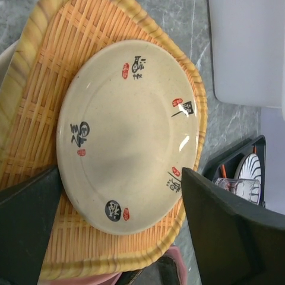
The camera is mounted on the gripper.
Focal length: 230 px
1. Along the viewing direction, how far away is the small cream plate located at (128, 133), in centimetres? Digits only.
18.5
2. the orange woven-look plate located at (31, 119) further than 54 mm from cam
Yes.
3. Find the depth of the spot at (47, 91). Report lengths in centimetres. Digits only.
13.4
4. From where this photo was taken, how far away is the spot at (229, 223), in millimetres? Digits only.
77
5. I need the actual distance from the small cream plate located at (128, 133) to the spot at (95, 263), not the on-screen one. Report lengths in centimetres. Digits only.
9.8
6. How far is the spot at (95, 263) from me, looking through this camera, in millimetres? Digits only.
162
